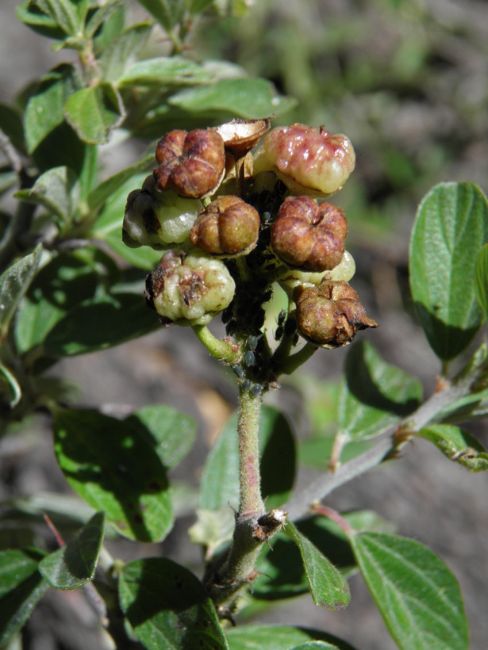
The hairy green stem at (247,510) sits 10.1 centimetres from the camera.
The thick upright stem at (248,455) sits 10.0 centimetres from the camera.
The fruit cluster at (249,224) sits 9.2 centimetres from the camera.
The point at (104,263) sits 13.1 centimetres from the camera.
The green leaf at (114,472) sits 12.4 centimetres from the camera.
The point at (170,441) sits 14.1 centimetres from the camera.
